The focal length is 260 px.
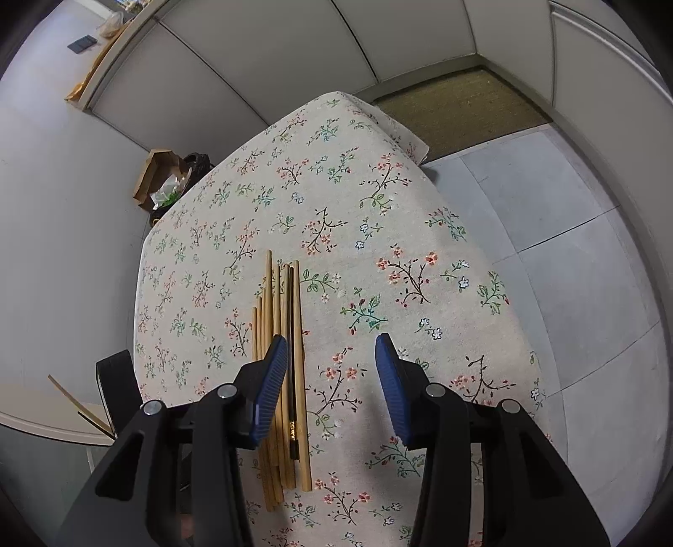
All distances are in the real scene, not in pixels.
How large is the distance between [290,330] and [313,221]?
0.399 feet

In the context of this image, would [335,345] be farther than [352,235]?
No

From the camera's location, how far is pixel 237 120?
0.719 m

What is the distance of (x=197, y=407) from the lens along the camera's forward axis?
6.7 cm

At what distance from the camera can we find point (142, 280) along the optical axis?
458mm

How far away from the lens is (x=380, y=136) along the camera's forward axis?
0.287 meters

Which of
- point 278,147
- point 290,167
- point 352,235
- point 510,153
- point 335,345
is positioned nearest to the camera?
point 335,345

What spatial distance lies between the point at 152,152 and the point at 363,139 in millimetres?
722

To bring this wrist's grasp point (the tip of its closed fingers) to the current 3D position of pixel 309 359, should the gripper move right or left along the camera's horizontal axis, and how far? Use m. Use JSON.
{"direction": "left", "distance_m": 0.022}

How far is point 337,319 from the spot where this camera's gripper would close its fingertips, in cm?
10.5

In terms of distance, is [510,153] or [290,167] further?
[510,153]

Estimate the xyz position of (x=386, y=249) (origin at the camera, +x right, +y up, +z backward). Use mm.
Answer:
(50, 26, -232)

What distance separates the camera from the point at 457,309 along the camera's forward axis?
0.608 ft

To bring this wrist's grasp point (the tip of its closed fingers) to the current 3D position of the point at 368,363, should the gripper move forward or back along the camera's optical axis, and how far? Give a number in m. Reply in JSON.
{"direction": "forward", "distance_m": 0.077}

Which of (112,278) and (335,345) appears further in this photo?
(112,278)

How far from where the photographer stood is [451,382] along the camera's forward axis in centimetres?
16.8

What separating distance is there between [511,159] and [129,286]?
1069 mm

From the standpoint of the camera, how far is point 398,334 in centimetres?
20.3

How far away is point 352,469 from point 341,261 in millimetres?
194

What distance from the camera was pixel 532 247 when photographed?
1.380 ft

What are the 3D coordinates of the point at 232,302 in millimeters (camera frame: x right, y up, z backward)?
(-124, -30, -307)

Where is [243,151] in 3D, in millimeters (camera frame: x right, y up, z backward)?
(-159, 228, -408)

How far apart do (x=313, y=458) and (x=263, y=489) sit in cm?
8.0

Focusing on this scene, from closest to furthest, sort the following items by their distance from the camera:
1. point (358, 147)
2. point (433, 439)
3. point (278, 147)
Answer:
point (433, 439) < point (358, 147) < point (278, 147)

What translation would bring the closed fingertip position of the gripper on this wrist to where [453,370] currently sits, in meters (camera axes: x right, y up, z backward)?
(0.090, -0.033, -0.042)

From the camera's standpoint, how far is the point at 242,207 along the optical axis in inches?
14.06

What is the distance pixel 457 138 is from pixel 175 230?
0.736m
